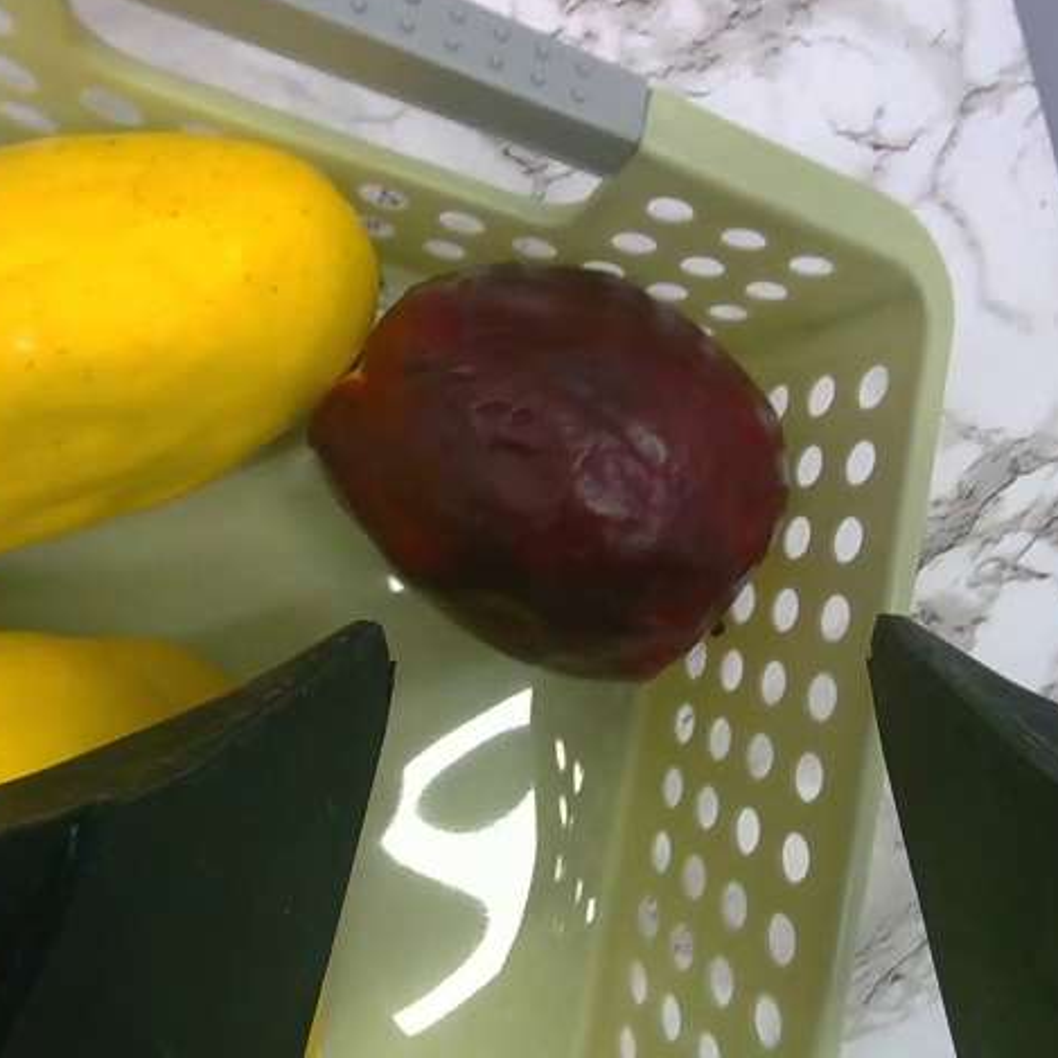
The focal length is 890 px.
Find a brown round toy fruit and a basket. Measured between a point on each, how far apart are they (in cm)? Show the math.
Brown round toy fruit: at (558, 459), depth ≈ 14.5 cm
Basket: at (603, 871), depth ≈ 22.0 cm
Offset across the image ≈ 9.8 cm
Depth offset = 22.0 − 14.5 = 7.5 cm
Straight-line distance = √(offset across the image² + depth offset²) = √(9.8² + 7.5²) = 12.3 cm
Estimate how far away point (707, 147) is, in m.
0.141
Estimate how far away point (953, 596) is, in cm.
27.0
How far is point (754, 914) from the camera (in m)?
0.170
